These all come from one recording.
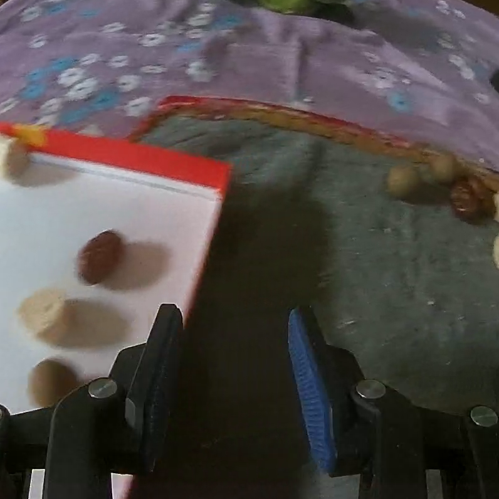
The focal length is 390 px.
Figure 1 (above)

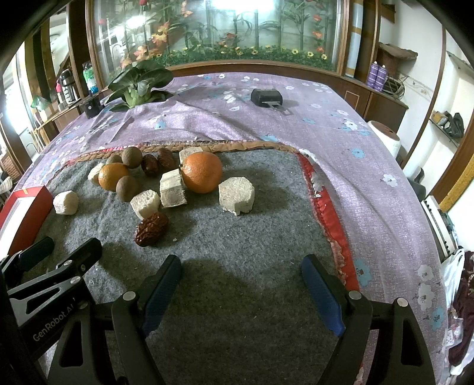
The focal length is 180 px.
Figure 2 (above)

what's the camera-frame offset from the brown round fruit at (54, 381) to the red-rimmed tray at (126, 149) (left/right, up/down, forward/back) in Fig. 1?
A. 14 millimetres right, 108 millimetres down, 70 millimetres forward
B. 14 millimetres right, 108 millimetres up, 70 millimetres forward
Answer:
B.
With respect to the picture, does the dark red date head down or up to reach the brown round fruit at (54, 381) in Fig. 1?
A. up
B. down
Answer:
B.
